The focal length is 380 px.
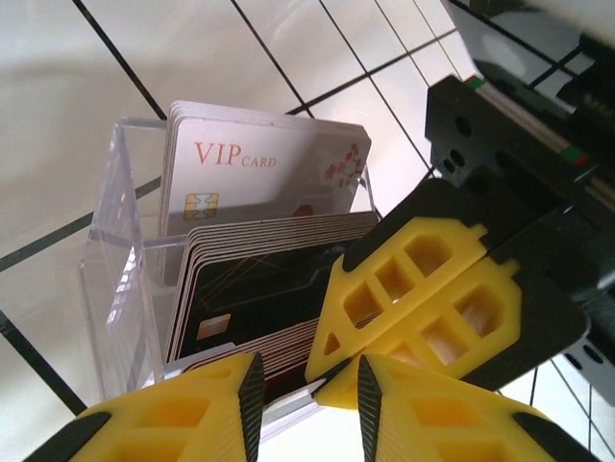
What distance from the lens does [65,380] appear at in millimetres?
127

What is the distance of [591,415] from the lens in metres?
0.386

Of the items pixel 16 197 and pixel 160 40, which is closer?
pixel 16 197

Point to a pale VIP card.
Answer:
[264,178]

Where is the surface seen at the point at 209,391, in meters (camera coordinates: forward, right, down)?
(0.073, -0.018, 0.030)

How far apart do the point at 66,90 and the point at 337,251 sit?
132 mm

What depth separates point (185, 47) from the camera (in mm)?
207

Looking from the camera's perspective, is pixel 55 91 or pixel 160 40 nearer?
pixel 55 91

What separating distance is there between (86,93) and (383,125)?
0.221 metres

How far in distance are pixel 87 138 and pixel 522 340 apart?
0.170 m

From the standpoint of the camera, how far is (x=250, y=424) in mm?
81

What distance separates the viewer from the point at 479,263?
9.6 centimetres

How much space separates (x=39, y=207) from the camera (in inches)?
5.46

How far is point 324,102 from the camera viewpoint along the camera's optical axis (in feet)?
0.887

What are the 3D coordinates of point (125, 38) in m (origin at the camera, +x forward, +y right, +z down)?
(0.184, -0.088, -0.095)

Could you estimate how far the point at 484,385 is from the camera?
0.291 ft

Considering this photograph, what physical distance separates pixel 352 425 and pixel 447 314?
4.96 inches

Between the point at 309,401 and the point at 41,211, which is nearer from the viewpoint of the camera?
the point at 309,401
